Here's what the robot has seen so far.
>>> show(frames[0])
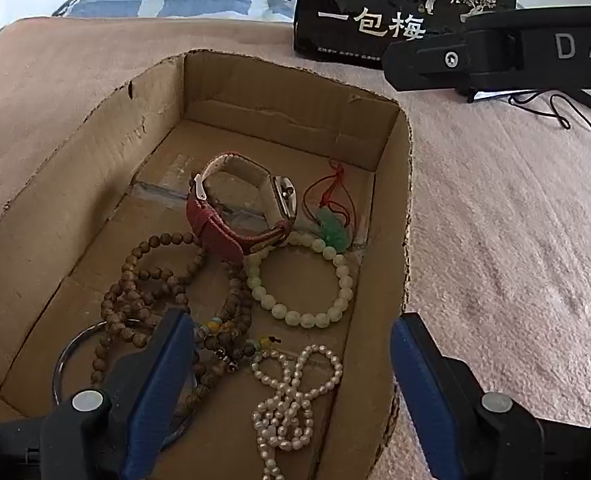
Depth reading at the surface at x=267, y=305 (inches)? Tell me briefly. Around 8.5 inches.
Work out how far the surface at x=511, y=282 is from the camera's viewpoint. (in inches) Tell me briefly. 10.2 inches or so.
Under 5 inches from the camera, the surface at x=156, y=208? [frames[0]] no
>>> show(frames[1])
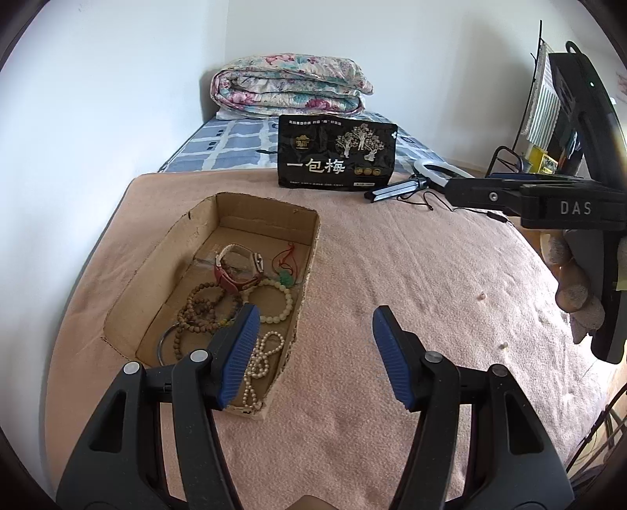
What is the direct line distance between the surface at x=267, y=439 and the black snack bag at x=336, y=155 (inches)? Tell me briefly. roughly 18.0 inches
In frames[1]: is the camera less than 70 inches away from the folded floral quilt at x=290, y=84 yes
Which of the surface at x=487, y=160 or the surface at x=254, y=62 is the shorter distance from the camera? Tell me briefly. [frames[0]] The surface at x=254, y=62 is closer.
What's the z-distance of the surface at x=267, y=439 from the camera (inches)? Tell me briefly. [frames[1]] The surface at x=267, y=439 sits about 6.5 inches away.
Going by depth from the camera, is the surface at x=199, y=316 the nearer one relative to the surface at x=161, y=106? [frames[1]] yes
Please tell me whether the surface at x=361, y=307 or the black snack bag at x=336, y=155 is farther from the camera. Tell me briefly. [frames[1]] I think the black snack bag at x=336, y=155.
